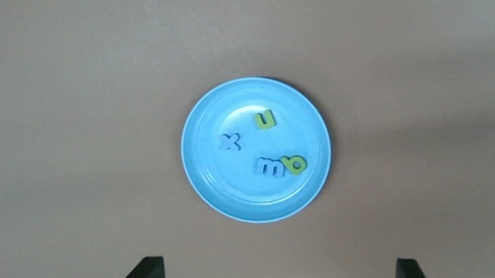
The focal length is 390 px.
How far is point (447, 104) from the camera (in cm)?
51.9
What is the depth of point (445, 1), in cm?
49.1
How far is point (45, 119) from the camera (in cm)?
54.9
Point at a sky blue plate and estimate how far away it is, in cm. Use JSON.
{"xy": [240, 189], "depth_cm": 55.2}
